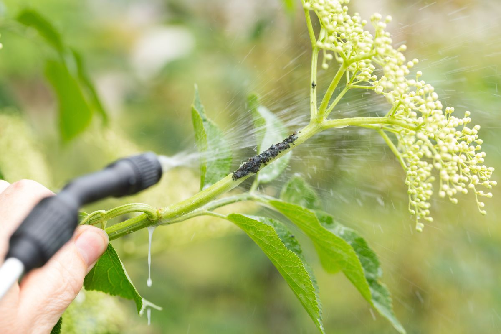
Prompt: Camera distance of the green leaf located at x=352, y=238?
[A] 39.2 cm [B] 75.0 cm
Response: A

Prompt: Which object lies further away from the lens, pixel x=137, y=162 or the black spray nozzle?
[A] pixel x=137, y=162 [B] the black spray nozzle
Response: A

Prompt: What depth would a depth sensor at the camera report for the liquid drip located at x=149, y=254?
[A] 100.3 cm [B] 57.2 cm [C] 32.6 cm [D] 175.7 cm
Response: C

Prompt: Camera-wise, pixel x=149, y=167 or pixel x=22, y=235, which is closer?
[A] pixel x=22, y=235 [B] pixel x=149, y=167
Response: A

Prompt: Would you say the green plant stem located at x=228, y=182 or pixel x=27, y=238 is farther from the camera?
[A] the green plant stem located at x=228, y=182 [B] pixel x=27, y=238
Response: A

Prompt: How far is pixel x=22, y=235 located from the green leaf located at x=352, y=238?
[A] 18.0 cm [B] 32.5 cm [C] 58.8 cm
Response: A

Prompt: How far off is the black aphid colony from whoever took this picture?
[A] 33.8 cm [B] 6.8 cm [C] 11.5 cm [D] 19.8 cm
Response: A

